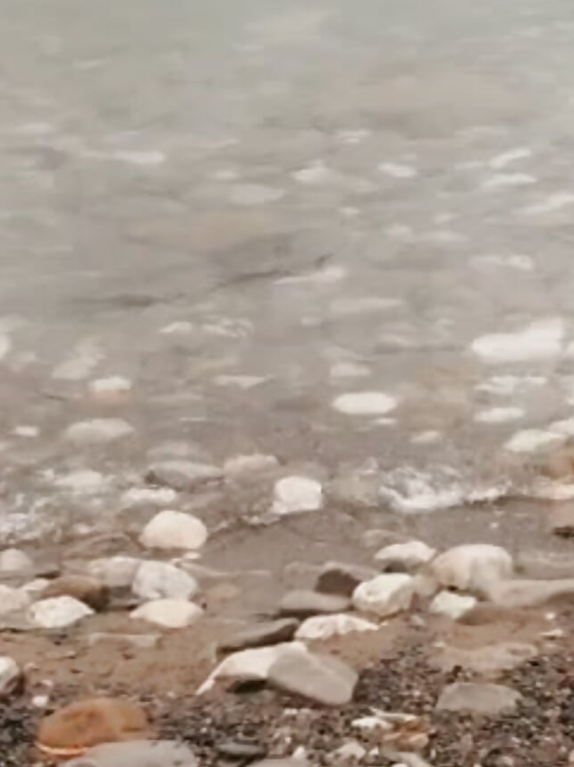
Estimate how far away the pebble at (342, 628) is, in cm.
328.5
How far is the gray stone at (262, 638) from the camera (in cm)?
323.4
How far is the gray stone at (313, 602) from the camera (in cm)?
337.7
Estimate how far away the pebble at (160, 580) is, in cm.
350.6
